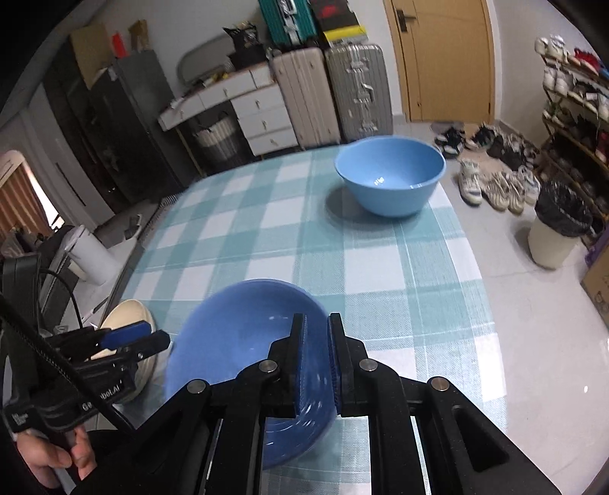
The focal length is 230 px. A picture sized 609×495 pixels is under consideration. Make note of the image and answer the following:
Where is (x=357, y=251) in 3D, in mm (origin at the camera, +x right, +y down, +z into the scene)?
(60, -18, 330)

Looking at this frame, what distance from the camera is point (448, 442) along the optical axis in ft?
0.136

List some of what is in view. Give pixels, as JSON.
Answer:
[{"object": "bin", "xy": [553, 235]}]

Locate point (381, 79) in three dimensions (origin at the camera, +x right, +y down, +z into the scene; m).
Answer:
(0.397, -1.099, 1.028)

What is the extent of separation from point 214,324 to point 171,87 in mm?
2352

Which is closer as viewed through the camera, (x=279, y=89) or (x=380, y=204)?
(x=380, y=204)

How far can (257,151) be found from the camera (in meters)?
1.541

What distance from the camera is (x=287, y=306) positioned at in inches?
8.51

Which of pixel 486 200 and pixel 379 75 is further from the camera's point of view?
pixel 379 75

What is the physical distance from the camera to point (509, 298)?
2.010 feet

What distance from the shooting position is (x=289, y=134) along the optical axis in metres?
1.417

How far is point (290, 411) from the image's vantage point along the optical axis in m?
0.066

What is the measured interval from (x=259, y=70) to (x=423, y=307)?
157.3 cm

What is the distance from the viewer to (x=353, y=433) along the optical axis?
0.187 m

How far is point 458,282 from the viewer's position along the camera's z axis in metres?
0.259

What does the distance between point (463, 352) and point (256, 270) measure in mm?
305

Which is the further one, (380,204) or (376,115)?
(376,115)

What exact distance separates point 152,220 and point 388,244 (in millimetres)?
2010
